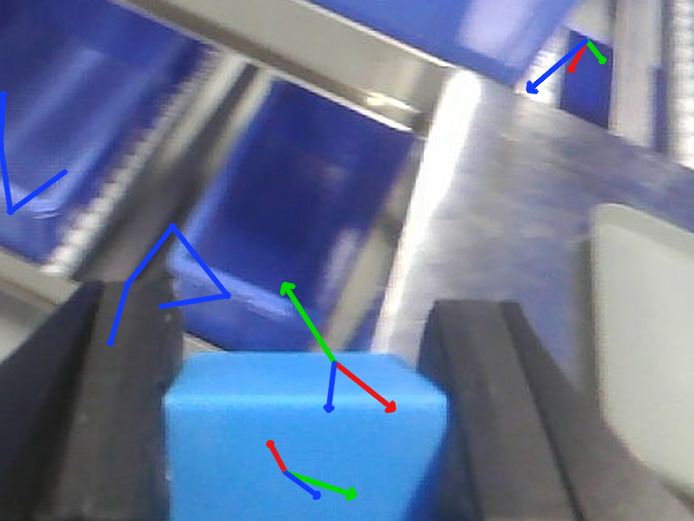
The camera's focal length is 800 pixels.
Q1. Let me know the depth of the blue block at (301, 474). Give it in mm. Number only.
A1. 98

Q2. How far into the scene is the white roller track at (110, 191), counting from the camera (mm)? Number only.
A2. 1110

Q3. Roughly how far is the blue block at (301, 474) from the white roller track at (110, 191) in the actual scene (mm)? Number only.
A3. 1070

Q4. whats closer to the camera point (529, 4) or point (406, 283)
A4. point (406, 283)

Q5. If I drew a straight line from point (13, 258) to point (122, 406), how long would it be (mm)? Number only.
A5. 1028

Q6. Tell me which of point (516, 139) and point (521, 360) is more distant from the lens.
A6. point (516, 139)

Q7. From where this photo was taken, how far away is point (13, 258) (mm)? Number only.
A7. 1033

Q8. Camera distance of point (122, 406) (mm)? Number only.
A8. 91

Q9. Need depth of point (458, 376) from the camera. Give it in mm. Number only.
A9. 103

